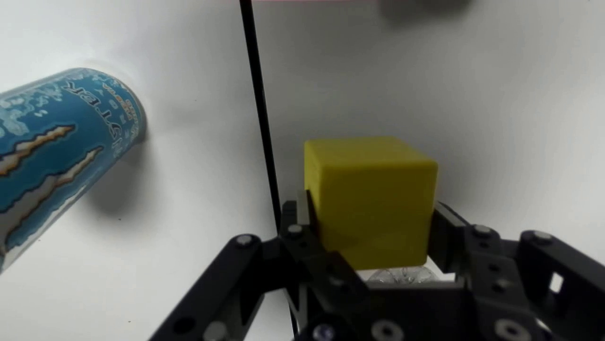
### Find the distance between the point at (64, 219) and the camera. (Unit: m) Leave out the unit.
0.291

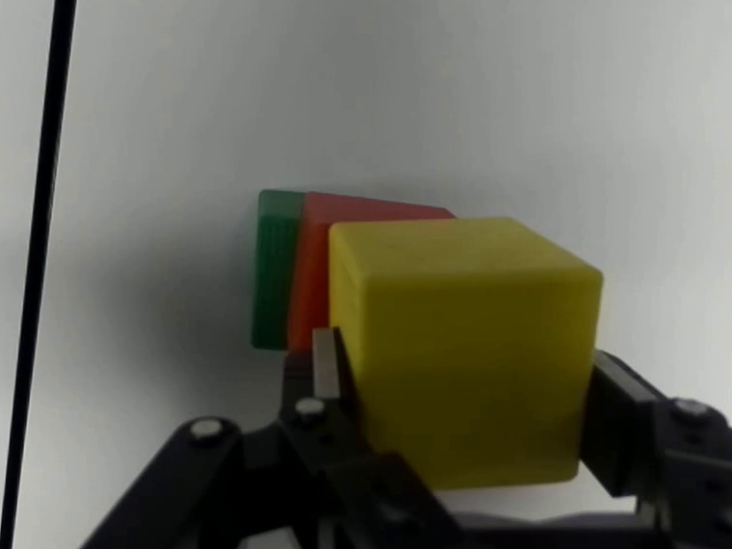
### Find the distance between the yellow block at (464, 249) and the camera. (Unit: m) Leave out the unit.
0.154

